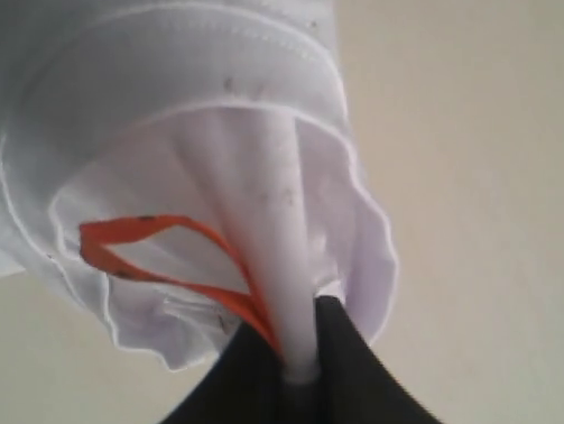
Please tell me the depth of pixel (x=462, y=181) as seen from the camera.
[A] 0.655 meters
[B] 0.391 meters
B
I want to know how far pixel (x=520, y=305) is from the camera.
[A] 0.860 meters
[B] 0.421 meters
B
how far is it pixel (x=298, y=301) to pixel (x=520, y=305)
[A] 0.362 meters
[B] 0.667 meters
A
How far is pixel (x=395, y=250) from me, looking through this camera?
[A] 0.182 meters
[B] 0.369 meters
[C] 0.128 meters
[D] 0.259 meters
B
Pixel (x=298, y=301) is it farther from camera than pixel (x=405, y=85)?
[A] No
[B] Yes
A
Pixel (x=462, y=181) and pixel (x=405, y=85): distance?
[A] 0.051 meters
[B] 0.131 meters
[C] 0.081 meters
C
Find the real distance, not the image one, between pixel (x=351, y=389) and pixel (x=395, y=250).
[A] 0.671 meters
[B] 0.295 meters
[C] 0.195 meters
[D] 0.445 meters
B
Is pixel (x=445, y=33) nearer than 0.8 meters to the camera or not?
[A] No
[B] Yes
B
